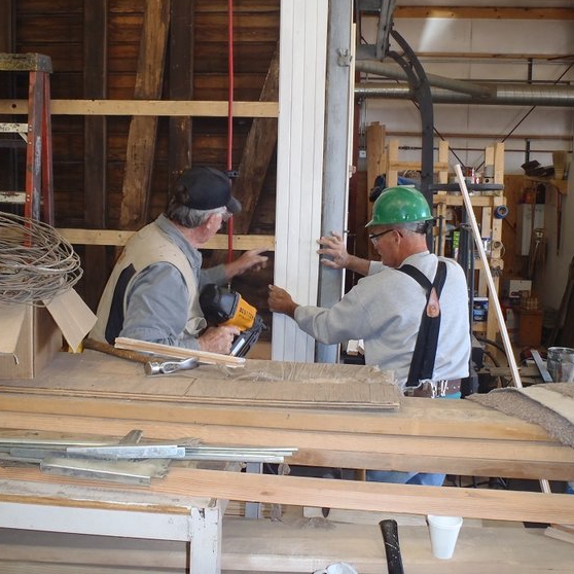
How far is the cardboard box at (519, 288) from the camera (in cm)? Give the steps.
Opposite edges: (507, 288), (531, 288)
Physical span: about 37.2 cm
Span in pixels = 531 - 507 = 24 px
Focal length: about 620 px
Depth = focal length * physical span / span in pixels = 620 * 37.2 / 24 = 961.0 cm
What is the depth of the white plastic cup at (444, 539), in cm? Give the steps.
Opposite edges: (444, 516), (444, 559)
Physical span: about 9.4 cm
Span in pixels = 559 - 516 = 43 px
Depth = focal length * physical span / span in pixels = 620 * 9.4 / 43 = 135.5 cm
